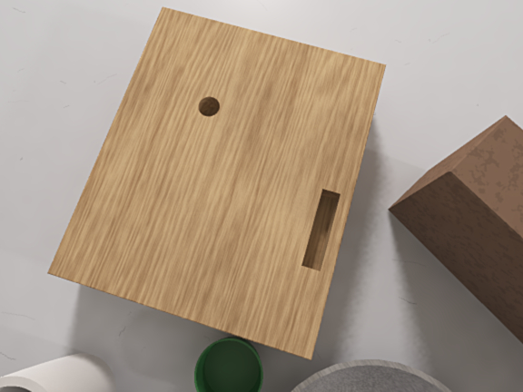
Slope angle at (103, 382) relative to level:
88 deg
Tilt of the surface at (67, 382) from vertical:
0 deg
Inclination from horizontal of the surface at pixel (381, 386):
38 deg
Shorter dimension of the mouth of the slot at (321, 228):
1cm
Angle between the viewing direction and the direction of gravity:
12 deg
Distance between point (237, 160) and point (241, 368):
13cm
